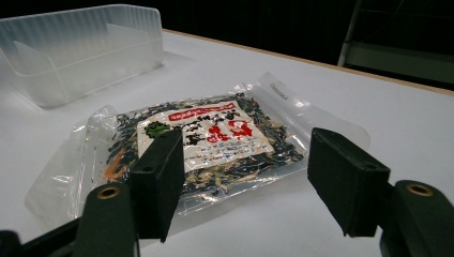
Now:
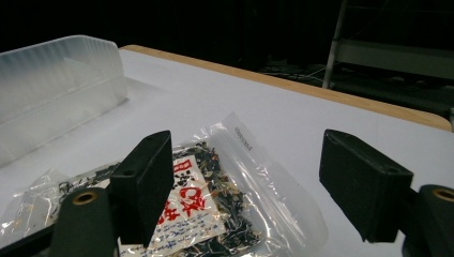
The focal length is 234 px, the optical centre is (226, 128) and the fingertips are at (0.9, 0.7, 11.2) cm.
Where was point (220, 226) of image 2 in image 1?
[268, 146]
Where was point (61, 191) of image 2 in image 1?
[119, 121]
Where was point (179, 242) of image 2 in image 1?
[234, 154]
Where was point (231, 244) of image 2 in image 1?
[280, 158]
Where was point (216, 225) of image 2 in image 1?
[265, 145]
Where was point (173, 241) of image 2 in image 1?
[229, 153]
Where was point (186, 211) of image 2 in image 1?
[236, 136]
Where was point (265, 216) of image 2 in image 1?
[306, 142]
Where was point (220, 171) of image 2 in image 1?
[261, 112]
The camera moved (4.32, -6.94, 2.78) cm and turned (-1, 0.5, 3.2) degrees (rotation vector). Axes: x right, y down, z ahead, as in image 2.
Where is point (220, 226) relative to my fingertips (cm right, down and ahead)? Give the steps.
Same point in image 1: (268, 146)
Lens distortion: small
Corrected for the turn = (268, 146) rotated by (1, -0.5, -3.2) degrees = (267, 140)
Disparity in y = 140 − 226 = -86 px
Pixels from centre = 140 − 128 = 12 px
Depth = (focal length × move down − pixels from centre × move ahead) ÷ disparity = (234 × (-6.94) − 12 × 2.78) ÷ (-86) = (-1623.96 − 33.36) ÷ (-86) = -1657.32 ÷ (-86) = 19.3 cm
Right of the camera = (x − centre x) × depth ÷ focal length = (220 − 226) × 19.3 ÷ 234 = -0.5 cm
Down from the camera = (y − centre y) × depth ÷ focal length = (226 − 128) × 19.3 ÷ 234 = 8.1 cm
Offset = (right, down, depth) − fingertips = (-0.5, 8.1, 19.3) − (0.9, 0.7, 11.2) = (-1.4, 7.4, 8.1) cm
Between the fingers? no
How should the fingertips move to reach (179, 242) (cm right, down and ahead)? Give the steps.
Same point in image 1: (234, 154)
Lens distortion: small
Corrected for the turn = (234, 154) rotated by (1, -0.5, -3.2) degrees = (233, 149)
Disparity in y = 149 − 242 = -93 px
Pixels from centre = 149 − 128 = 21 px
Depth = (focal length × move down − pixels from centre × move ahead) ÷ disparity = (234 × (-6.94) − 21 × 2.78) ÷ (-93) = (-1623.96 − 58.38) ÷ (-93) = -1682.34 ÷ (-93) = 18.1 cm
Right of the camera = (x − centre x) × depth ÷ focal length = (179 − 226) × 18.1 ÷ 234 = -3.6 cm
Down from the camera = (y − centre y) × depth ÷ focal length = (242 − 128) × 18.1 ÷ 234 = 8.8 cm
Offset = (right, down, depth) − fingertips = (-3.6, 8.8, 18.1) − (0.9, 0.7, 11.2) = (-4.5, 8.1, 6.9) cm
Between the fingers? no
